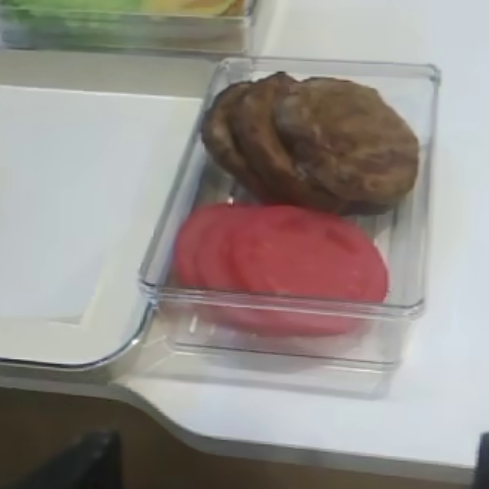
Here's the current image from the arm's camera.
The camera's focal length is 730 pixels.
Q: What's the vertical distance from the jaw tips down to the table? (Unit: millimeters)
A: Around 188 mm.
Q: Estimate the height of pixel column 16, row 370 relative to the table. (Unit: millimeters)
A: Around 15 mm.
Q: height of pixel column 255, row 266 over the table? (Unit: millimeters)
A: Around 37 mm.
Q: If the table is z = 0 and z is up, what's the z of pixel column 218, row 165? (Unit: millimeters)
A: Around 36 mm.
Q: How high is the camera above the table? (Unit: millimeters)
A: Around 301 mm.
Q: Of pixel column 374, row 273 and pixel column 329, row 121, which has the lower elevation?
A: Pixel column 374, row 273.
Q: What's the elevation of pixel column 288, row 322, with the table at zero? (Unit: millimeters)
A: Around 31 mm.
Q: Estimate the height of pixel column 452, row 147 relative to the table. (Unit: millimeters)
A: Around 0 mm.
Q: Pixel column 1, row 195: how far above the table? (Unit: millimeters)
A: Around 0 mm.
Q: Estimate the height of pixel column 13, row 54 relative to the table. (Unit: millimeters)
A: Around 18 mm.
